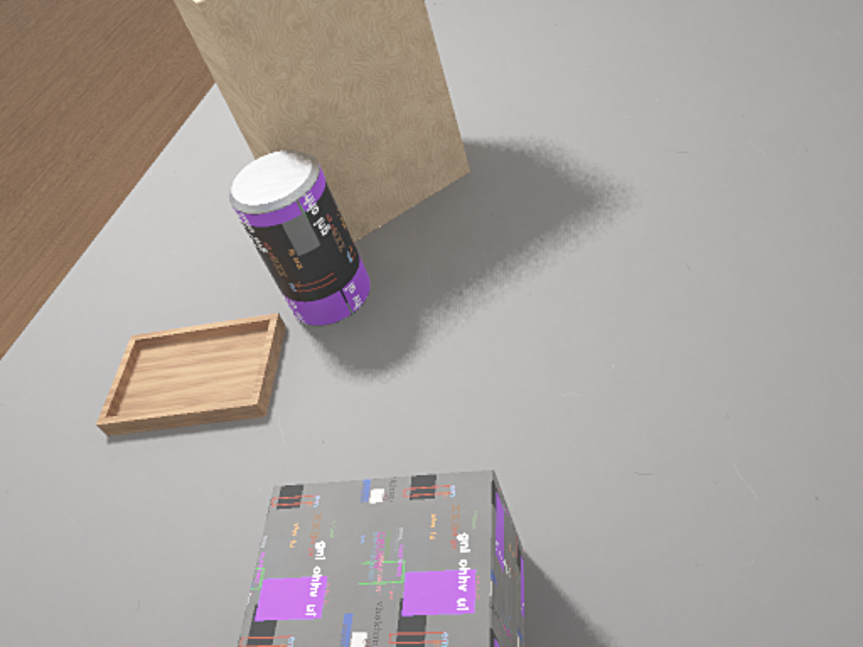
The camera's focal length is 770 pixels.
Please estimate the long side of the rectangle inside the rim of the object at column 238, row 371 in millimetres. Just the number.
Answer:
117
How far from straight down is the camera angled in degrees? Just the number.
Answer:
45
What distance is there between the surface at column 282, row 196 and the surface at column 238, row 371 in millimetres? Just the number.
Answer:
146
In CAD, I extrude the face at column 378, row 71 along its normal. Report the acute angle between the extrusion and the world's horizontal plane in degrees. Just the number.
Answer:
0
